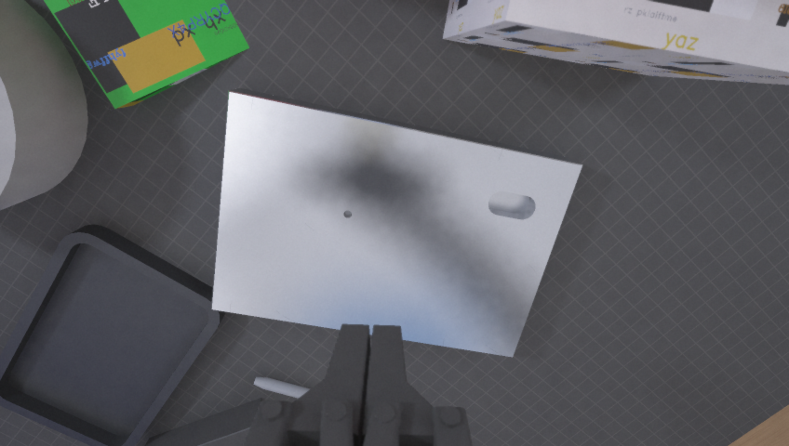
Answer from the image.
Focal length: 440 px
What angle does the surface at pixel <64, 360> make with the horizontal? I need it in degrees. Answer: 0°.
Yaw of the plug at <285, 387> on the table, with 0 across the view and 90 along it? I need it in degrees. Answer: 20°.
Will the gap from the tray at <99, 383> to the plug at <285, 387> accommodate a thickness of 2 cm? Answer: Yes.
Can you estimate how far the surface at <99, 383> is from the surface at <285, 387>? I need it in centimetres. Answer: 12 cm.
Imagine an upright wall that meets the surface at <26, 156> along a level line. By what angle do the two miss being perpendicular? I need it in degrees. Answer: 90°.
